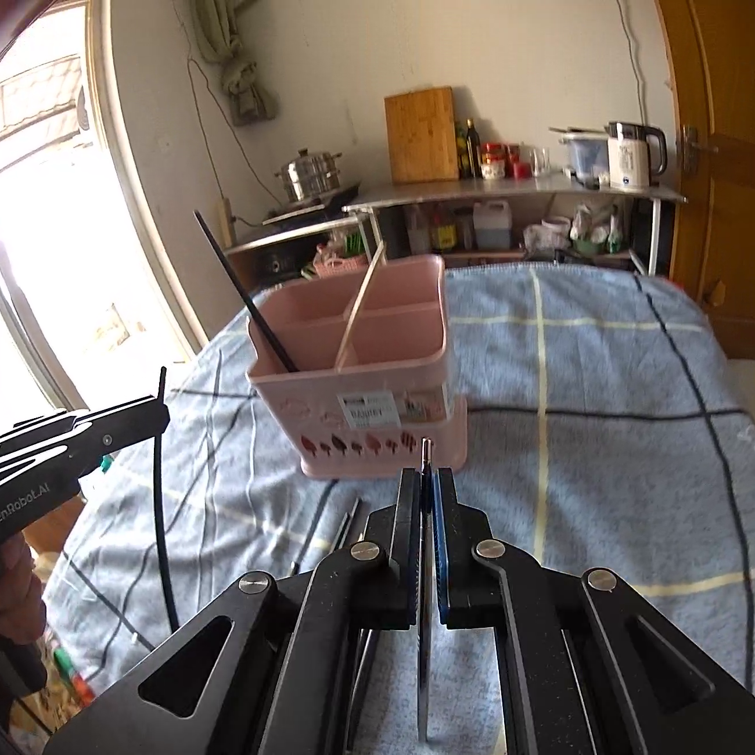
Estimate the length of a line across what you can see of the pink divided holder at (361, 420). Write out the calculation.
Actual size ~ 16.8 cm
Edges: (338, 275), (370, 476)
Size in pixels = sqrt((370 - 338)**2 + (476 - 275)**2) = 204 px
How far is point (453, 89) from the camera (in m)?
1.11
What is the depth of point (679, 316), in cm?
37.3
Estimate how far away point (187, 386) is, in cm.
46.1
